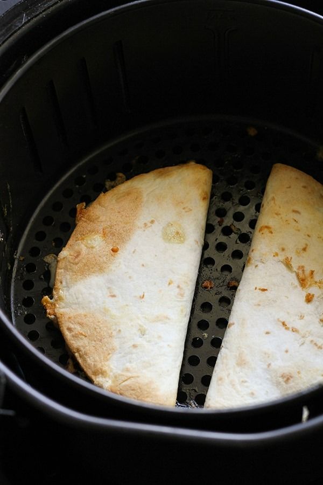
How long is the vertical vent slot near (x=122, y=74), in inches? 1.9 inches
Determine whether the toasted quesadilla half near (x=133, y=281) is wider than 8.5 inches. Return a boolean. false
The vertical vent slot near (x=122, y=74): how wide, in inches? 0.2 inches
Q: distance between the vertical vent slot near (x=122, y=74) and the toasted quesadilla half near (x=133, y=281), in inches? 5.9 inches
